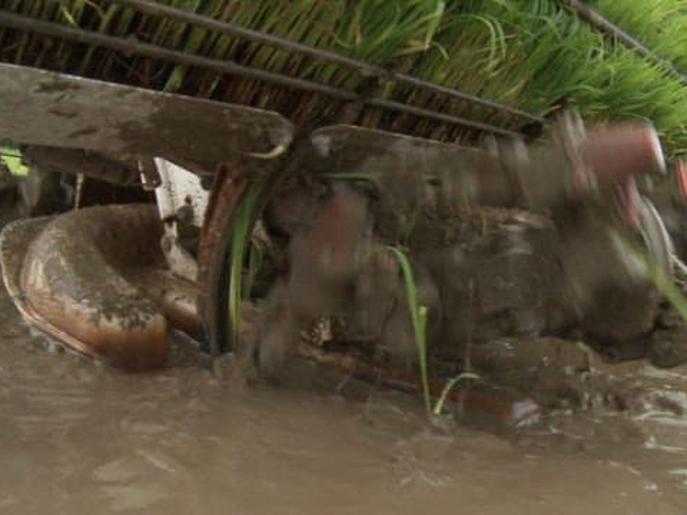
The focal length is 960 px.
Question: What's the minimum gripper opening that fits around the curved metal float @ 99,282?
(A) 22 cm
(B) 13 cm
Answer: (A) 22 cm

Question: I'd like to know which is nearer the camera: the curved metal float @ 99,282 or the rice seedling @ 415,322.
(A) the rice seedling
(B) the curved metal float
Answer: (A) the rice seedling

